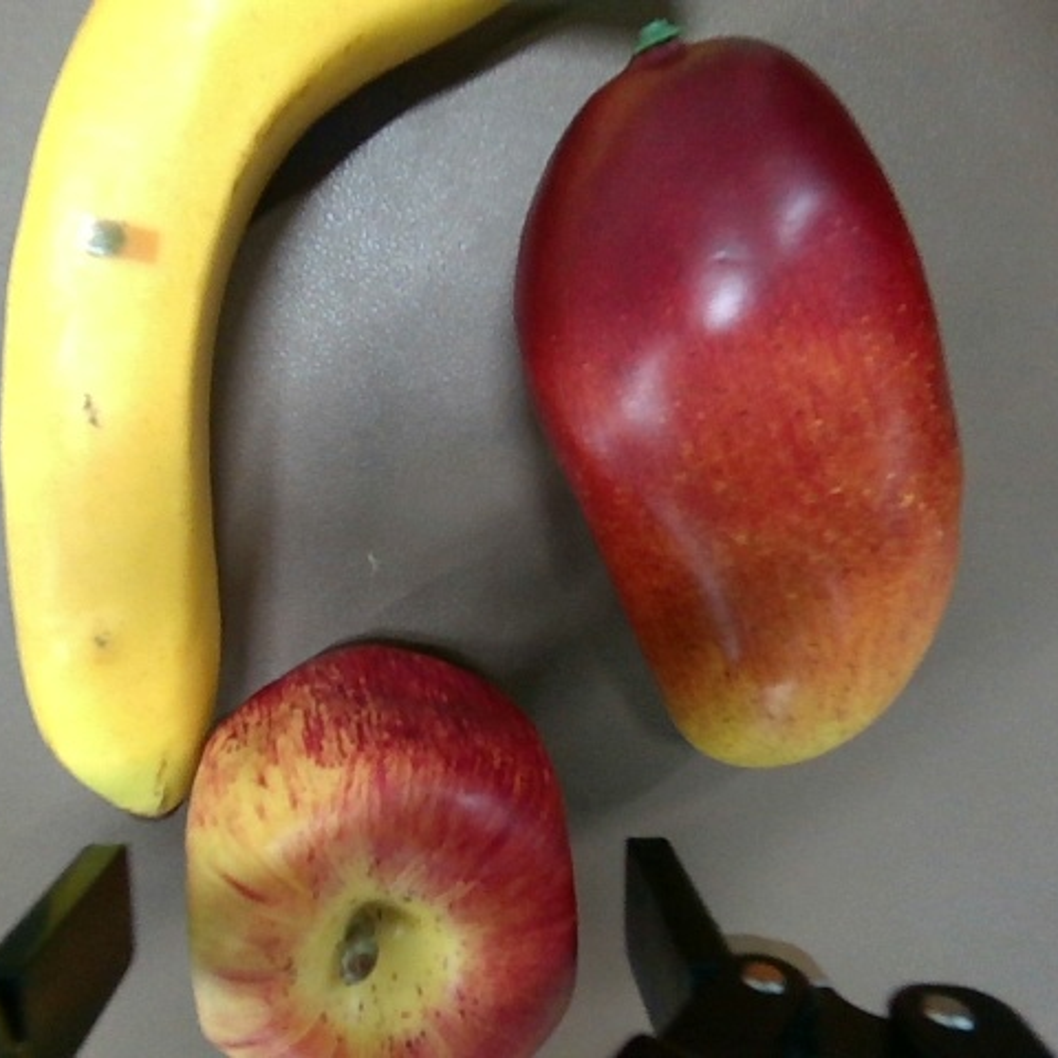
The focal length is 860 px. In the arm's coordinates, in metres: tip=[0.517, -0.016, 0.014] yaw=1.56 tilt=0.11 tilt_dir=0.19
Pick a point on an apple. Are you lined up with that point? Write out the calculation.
Apple: at (384, 858)
Spot straight below the gripper: (383, 861)
Offset right in the picture ≈ 0.002 m
Offset up in the picture ≈ 0.020 m
Picture right, in the arm's axes = (cos(yaw), sin(yaw)) = (cos(1.56), sin(1.56)) = (0.011, 1.000)
Picture up, in the arm's axes = (-sin(yaw), cos(yaw)) = (-1.000, 0.011)
Move = offset right × picture right + offset up × picture up = 0.002 × (0.011, 1.000) + 0.020 × (-1.000, 0.011) = (-0.020, 0.002) m
Goal = tip + move = (0.517, -0.016) + (-0.020, 0.002) = (0.497, -0.014) m
Length of the move = √((-0.020)² + 0.002²) = 0.02010 m
Lined up (within 0.02 m)? 0.02010 ≥ 0.02, so no
